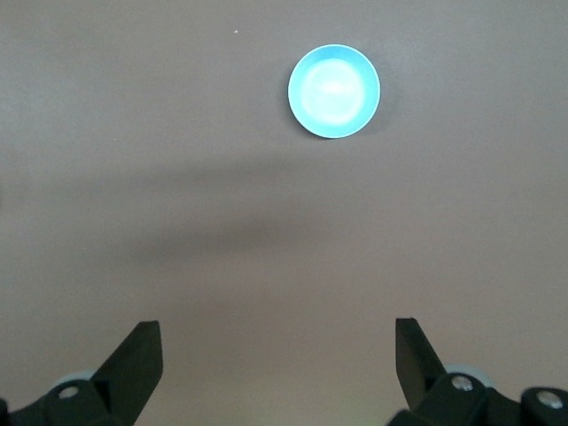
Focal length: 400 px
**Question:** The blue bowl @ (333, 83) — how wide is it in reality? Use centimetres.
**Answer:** 12.4 cm

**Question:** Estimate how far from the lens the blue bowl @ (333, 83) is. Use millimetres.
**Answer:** 558 mm

